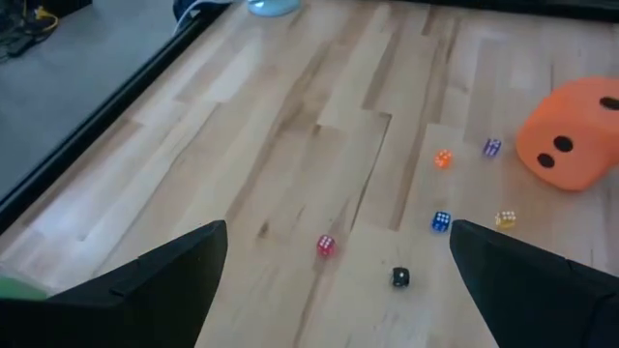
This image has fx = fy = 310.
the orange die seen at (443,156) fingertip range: 26.9 centimeters
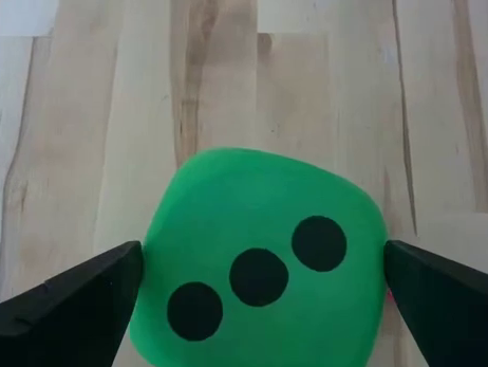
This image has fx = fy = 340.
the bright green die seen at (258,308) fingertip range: 1.7 centimeters
